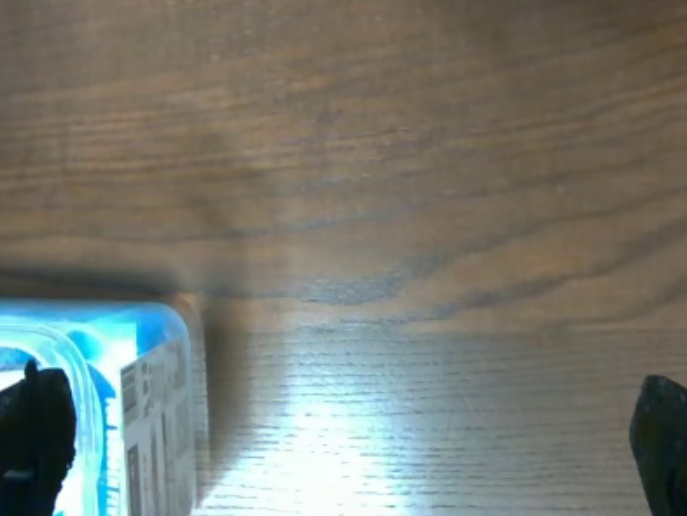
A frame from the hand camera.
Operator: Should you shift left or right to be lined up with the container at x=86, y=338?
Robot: Left, as far as I can tell.
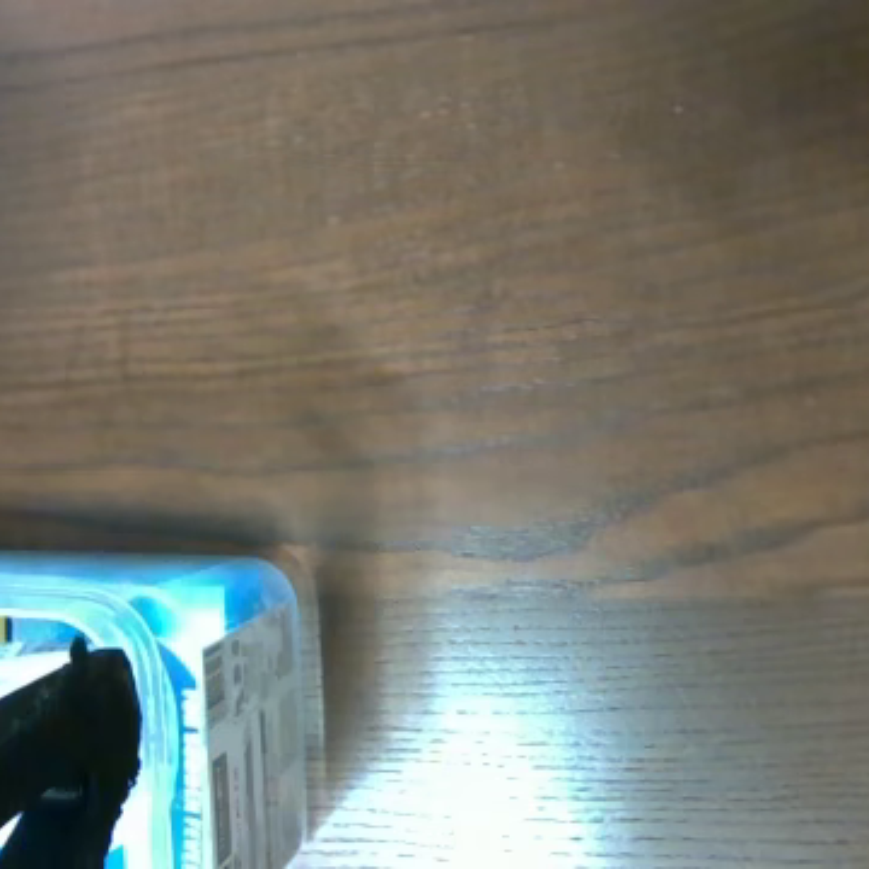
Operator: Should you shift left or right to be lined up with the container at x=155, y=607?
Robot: Left, as far as I can tell.
